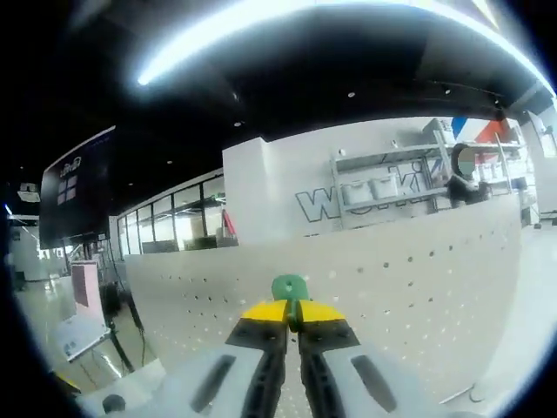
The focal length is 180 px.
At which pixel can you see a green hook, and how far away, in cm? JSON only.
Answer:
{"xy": [290, 287], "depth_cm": 11.4}

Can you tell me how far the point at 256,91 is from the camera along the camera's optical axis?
72.92 inches

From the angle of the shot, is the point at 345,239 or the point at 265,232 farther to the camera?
the point at 265,232

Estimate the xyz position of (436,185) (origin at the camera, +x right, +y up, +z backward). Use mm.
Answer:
(2101, 411, -2015)

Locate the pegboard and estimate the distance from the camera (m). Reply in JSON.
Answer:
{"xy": [392, 287], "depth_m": 0.146}

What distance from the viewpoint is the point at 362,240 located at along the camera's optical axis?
157 millimetres

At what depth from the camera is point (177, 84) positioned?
1371 mm

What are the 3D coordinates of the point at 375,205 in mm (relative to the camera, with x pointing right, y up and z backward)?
(977, 98, -1957)

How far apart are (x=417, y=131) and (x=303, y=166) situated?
79.66 inches

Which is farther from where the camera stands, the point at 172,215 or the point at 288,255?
the point at 172,215

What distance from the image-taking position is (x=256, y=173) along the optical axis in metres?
2.704

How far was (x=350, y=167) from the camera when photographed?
91.32 inches

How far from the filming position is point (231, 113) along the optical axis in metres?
2.148

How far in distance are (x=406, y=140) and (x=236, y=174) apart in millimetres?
2753

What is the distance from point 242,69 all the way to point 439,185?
2.864 meters

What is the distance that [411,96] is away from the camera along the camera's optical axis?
1.885 m

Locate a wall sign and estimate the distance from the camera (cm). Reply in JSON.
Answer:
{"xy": [325, 204], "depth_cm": 262.7}

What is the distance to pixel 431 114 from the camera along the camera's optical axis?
7.143ft

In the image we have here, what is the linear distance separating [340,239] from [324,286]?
47 millimetres

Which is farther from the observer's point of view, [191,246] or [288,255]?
[191,246]
